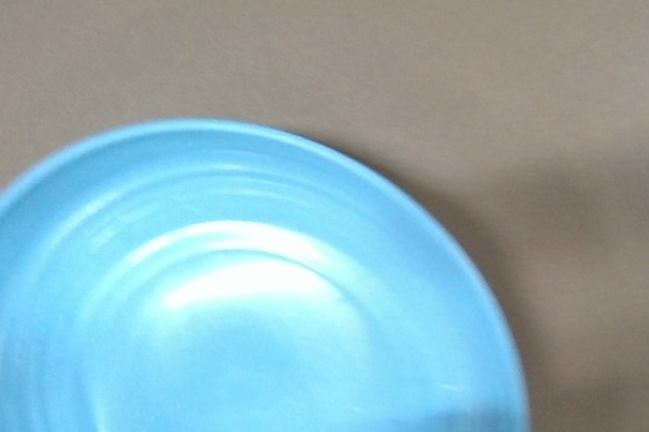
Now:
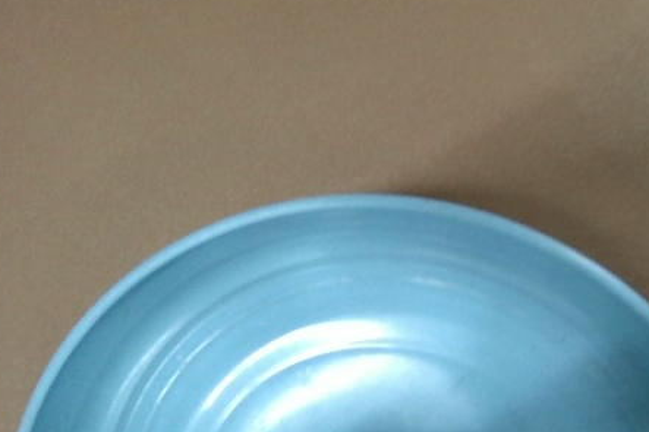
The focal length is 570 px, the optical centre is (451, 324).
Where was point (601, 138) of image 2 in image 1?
[500, 145]
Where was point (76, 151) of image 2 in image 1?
[69, 15]
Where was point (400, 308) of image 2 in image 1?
[308, 230]
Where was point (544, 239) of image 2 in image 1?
[420, 211]
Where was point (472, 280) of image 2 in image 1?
[368, 225]
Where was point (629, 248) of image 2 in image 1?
[497, 237]
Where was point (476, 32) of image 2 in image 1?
[428, 29]
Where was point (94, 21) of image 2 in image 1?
out of view
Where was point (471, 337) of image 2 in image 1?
[357, 269]
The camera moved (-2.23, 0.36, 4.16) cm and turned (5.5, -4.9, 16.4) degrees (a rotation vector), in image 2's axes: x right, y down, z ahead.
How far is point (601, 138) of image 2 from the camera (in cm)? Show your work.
Same point in image 1: (500, 145)
Lens distortion: small
With the camera's turn undone = (500, 145) rotated by (-5.5, 4.9, -16.4) degrees = (503, 189)
Parallax in x = 503 − 601 = -98 px
Pixels from centre = 503 − 451 = 52 px
Depth = (focal length × move right − pixels from centre × move ahead) / parallax = (570 × (-2.23) − 52 × 4.16) / (-98) = (-1271.1 − 216.32) / (-98) = -1487.42 / (-98) = 15.2 cm
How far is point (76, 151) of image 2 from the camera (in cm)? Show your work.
Same point in image 1: (69, 15)
Lens distortion: small
With the camera's turn undone = (69, 15) rotated by (-5.5, 4.9, -16.4) degrees = (91, 197)
Parallax in y = 197 − 151 = 46 px
Pixels from centre = 197 − 324 = -127 px
Depth = (focal length × move down − pixels from centre × move ahead) / parallax = (570 × 0.36 − (-127) × 4.16) / 46 = (205.2 − (-528.32)) / 46 = 733.52 / 46 = 15.9 cm
